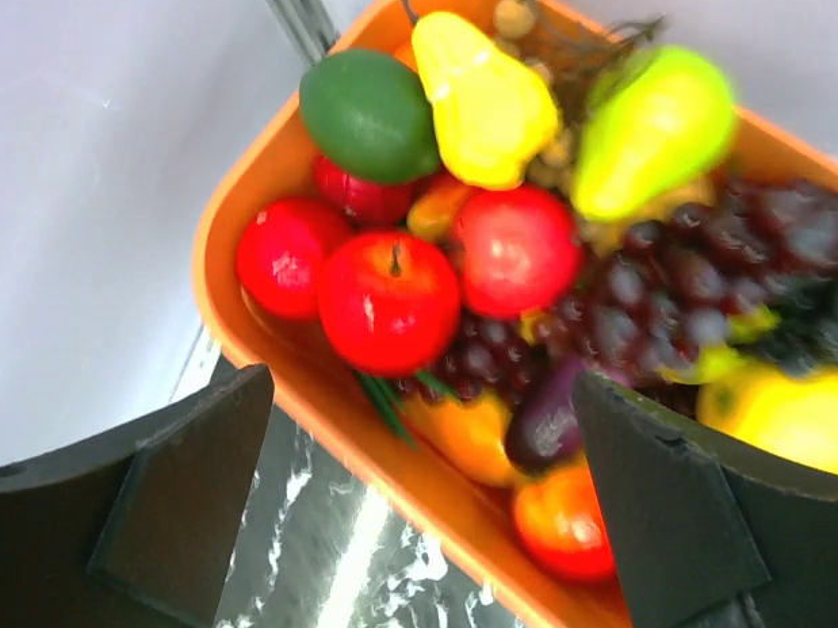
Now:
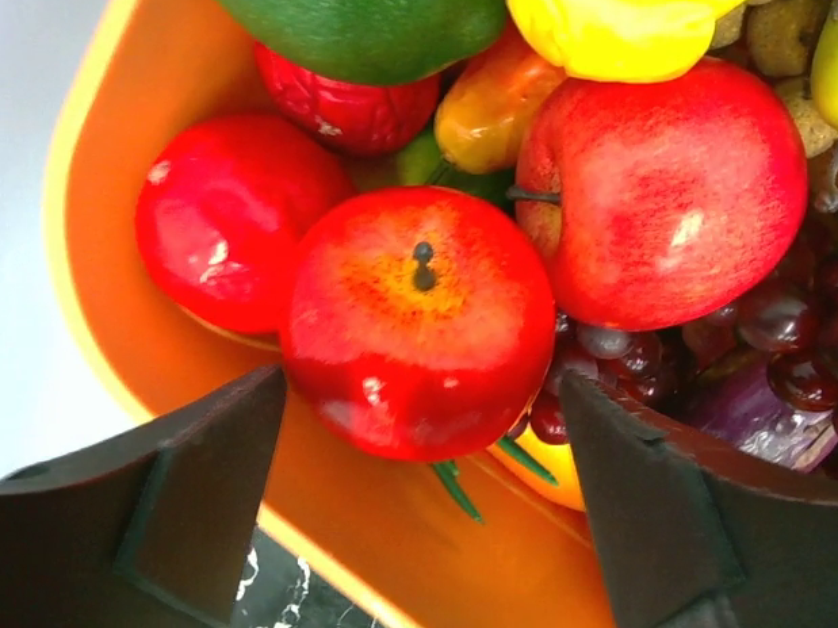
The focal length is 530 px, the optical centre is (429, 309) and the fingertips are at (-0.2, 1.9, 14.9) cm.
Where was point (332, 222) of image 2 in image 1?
[349, 246]
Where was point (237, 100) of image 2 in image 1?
[302, 193]
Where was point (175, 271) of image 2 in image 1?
[261, 268]
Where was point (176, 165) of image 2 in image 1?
[271, 215]
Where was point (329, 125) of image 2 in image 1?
[351, 209]
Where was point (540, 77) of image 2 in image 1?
[463, 196]
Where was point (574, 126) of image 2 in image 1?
[471, 210]
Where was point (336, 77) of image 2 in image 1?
[359, 176]
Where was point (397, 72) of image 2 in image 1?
[390, 177]
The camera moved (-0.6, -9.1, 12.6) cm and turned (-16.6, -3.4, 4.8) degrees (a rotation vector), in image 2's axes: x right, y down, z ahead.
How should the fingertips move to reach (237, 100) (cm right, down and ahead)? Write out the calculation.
Same point in image 1: (302, 193)
Lens distortion: small
Without the rotation = (302, 193) rotated by (16.6, 3.4, -4.8) degrees = (306, 31)
Shift in x = 306 - 237 = 69 px
Pixels from centre = 306 - 429 = -123 px
Depth = (focal length * move right - pixels from centre * move ahead) / shift = (530 * (-0.6) - (-123) * 12.6) / 69 = (-318 - (-1549.8)) / 69 = 1231.8 / 69 = 17.9 cm
Right of the camera = (x - centre x) * depth / focal length = (237 - 429) * 17.9 / 530 = -6.5 cm
Down from the camera = (y - centre y) * depth / focal length = (100 - 309) * 17.9 / 530 = -7.1 cm
Offset = (right, down, depth) - fingertips = (-6.5, -7.1, 17.9) - (-0.2, 1.9, 14.9) = (-6.3, -9.0, 3.0) cm
Between the fingers? no
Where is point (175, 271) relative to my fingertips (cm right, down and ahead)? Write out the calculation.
Same point in image 1: (261, 268)
Lens distortion: small
Without the rotation = (261, 268) rotated by (16.6, 3.4, -4.8) degrees = (276, 122)
Shift in y = 122 - 271 = -149 px
Pixels from centre = 122 - 309 = -187 px
Depth = (focal length * move down - pixels from centre * move ahead) / shift = (530 * (-9.1) - (-187) * 12.6) / (-149) = (-4823 - (-2356.2)) / (-149) = -2466.8 / (-149) = 16.6 cm
Right of the camera = (x - centre x) * depth / focal length = (175 - 429) * 16.6 / 530 = -8.0 cm
Down from the camera = (y - centre y) * depth / focal length = (271 - 309) * 16.6 / 530 = -1.2 cm
Offset = (right, down, depth) - fingertips = (-8.0, -1.2, 16.6) - (-0.2, 1.9, 14.9) = (-7.8, -3.1, 1.7) cm
Between the fingers? no
